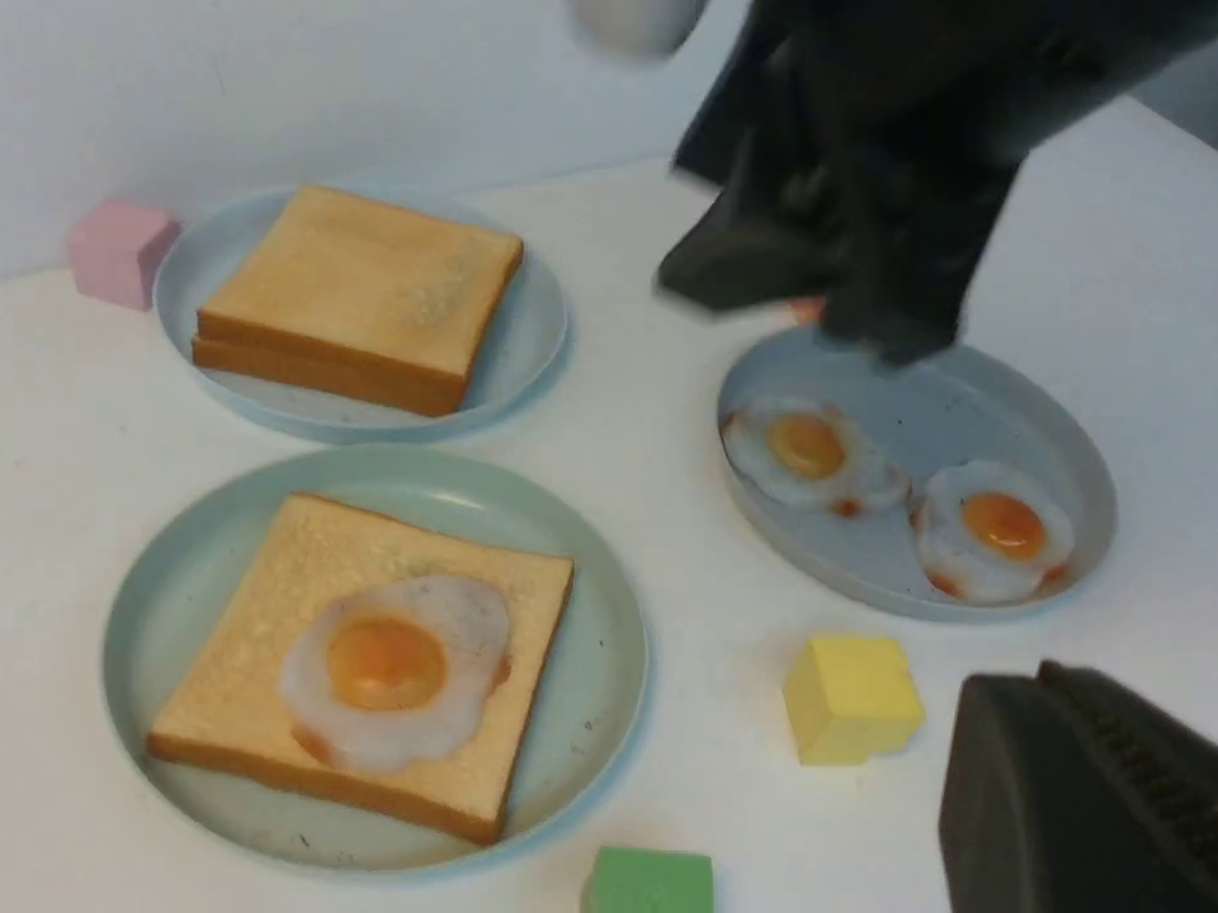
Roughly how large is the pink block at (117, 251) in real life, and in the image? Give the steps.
Actual size ≈ 4.6 cm
Edge pixels: (99, 299), (135, 206)
Size in the image = √((135 - 99)² + (299 - 206)²) = 100 px
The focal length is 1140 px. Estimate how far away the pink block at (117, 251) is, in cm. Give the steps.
Distance from the camera = focal length · actual size / size in the image = 1140 · 4.6 / 100 = 52.4 cm
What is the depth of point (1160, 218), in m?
0.76
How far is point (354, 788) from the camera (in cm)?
36.1
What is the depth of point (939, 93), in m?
0.23
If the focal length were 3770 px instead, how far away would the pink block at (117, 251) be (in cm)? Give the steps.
Distance from the camera = focal length · actual size / size in the image = 3770 · 4.6 / 100 = 173.4 cm
